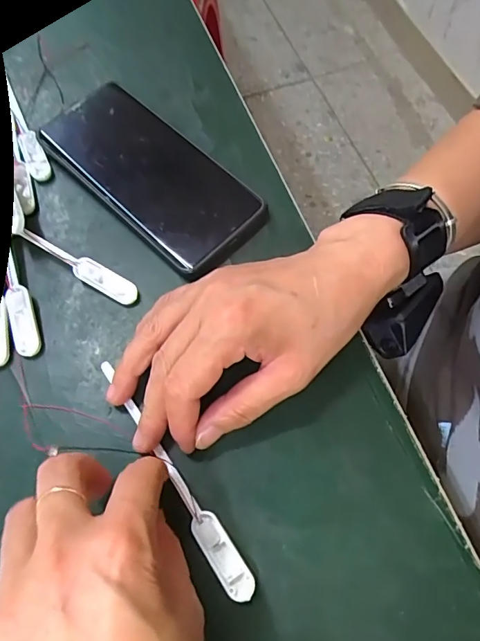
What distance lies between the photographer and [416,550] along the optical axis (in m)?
0.235

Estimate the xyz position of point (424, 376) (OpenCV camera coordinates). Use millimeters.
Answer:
(155, 47, 385)

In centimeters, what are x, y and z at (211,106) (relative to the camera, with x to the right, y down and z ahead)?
(-2.2, -16.6, 35.5)

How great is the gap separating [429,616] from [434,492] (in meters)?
0.058

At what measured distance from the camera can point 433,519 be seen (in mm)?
241

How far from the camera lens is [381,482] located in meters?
0.249

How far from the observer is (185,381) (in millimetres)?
220

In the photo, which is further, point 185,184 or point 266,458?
point 185,184

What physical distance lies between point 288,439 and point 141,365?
3.61 inches

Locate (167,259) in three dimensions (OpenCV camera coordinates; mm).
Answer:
(-47, -40, 297)

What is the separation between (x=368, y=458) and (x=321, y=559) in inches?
2.28

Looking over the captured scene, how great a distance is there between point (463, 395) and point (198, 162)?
0.250m

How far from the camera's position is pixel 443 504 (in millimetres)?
243

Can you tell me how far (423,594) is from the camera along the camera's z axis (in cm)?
22.7

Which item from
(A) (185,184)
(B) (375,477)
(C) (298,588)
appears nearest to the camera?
(C) (298,588)

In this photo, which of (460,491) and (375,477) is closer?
(375,477)

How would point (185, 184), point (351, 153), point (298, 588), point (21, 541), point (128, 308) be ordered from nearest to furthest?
point (21, 541) → point (298, 588) → point (128, 308) → point (185, 184) → point (351, 153)

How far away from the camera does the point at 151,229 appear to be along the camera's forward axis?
305mm

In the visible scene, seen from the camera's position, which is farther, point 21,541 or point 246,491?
point 246,491

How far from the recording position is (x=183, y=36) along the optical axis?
37.6cm

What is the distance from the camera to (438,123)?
1.289 meters

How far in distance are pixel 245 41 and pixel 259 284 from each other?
60.85 inches

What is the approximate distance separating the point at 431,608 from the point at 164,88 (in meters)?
0.381
